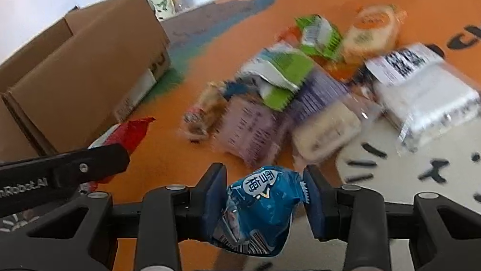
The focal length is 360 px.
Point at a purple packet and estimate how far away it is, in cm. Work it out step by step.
Position in the image: (320, 91)
Endpoints: (299, 124), (332, 78)
Size in the image = sqrt((332 - 299)^2 + (124 - 78)^2) = 57 px
Physical size ≈ 3.5 cm
Distance from the camera = focal length * physical size / size in the image = 360 * 3.5 / 57 = 22.1 cm
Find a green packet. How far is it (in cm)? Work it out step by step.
Position in the image: (280, 69)
Endpoints: (255, 56), (298, 90)
Size in the image = sqrt((298 - 255)^2 + (90 - 56)^2) = 55 px
Physical size ≈ 3.4 cm
Distance from the camera = focal length * physical size / size in the image = 360 * 3.4 / 55 = 22.3 cm
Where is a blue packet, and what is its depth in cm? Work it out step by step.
Position in the image: (253, 225)
Endpoints: (226, 200), (291, 219)
Size in the image = sqrt((291 - 226)^2 + (219 - 200)^2) = 68 px
Physical size ≈ 2.4 cm
Distance from the camera = focal length * physical size / size in the image = 360 * 2.4 / 68 = 12.7 cm
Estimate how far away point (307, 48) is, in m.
0.280
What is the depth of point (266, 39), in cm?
39.1
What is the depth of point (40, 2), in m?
1.922
